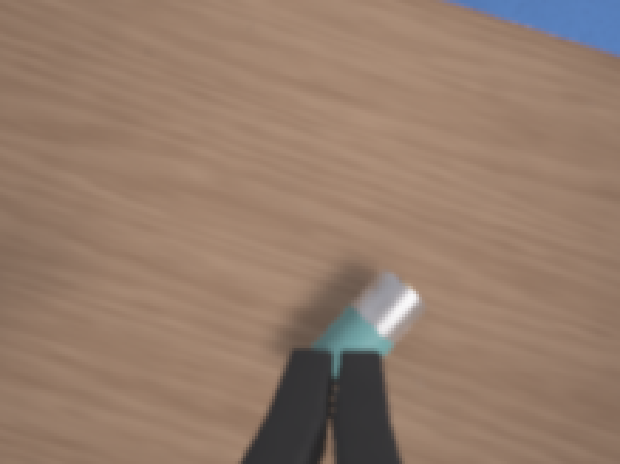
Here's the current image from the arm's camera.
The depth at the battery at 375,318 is 220 millimeters.
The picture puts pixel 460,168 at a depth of 250 millimeters.
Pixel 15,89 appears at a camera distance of 285 millimeters.
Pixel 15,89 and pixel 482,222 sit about 230 millimeters from each other.
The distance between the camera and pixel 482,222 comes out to 245 millimeters.
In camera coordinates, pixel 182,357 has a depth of 255 millimeters.
